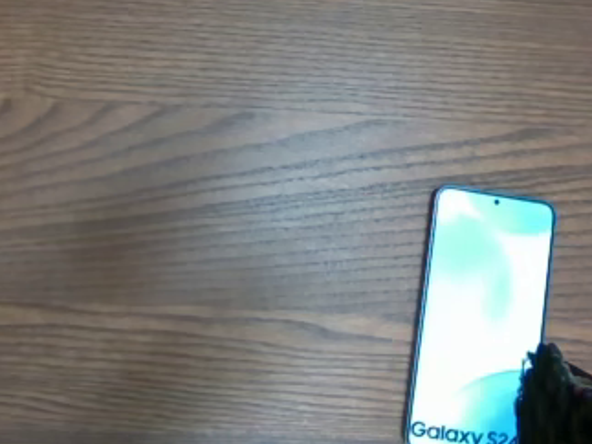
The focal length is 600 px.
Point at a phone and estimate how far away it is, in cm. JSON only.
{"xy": [492, 235], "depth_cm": 35.9}
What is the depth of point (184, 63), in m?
0.37
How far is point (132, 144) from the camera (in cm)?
36.1
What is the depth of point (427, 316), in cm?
35.3
